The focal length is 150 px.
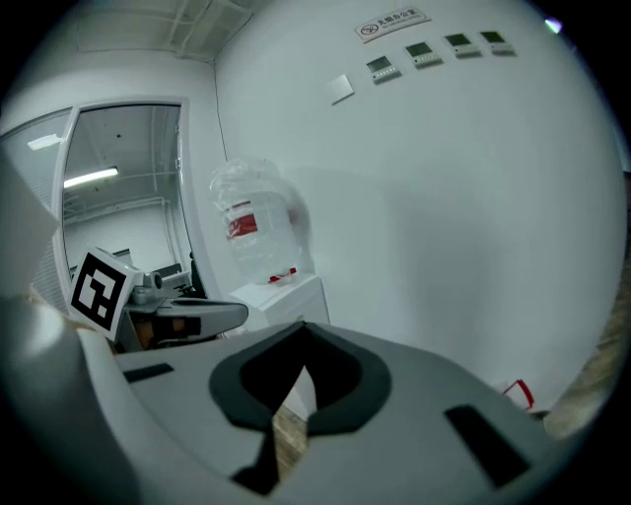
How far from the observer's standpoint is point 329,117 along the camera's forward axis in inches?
14.98

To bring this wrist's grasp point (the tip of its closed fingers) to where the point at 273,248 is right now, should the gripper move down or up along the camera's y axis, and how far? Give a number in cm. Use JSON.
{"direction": "up", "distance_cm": 6.7}

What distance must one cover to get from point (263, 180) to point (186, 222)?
759 mm

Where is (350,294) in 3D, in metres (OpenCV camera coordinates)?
(0.142, 0.153, 0.523)

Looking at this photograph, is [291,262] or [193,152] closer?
[291,262]

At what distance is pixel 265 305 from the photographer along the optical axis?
41.4 cm

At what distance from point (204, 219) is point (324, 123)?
908mm

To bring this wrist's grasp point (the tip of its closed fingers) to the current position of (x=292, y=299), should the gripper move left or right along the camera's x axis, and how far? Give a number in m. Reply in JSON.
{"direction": "left", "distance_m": 0.055}

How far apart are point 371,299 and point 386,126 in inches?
20.54

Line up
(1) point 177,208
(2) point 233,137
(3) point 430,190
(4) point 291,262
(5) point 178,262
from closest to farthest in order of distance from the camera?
(3) point 430,190 < (4) point 291,262 < (2) point 233,137 < (1) point 177,208 < (5) point 178,262

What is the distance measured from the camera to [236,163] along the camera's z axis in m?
0.386

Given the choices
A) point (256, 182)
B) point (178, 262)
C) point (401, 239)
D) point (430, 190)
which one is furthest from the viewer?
point (178, 262)

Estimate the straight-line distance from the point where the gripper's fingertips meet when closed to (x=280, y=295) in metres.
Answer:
0.365

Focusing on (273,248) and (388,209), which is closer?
(388,209)

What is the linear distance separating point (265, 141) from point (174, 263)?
4.389 meters

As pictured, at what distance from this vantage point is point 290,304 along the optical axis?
0.463 metres

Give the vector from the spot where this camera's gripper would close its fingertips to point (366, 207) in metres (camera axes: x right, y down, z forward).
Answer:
(0.165, -0.183, 0.301)

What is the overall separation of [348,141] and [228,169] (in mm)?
375

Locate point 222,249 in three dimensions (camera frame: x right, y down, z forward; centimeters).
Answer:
(-60.6, -2.4, 92.6)

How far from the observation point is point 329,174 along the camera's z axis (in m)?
0.446

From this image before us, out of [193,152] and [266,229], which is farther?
[193,152]

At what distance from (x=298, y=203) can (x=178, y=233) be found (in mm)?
4293

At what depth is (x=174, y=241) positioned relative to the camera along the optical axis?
123.88 inches

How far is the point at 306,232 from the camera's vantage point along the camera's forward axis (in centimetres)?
57.4

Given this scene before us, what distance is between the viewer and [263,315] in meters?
0.396

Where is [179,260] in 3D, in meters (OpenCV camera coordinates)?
(-3.525, 0.224, 3.233)

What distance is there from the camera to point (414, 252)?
13.99 inches
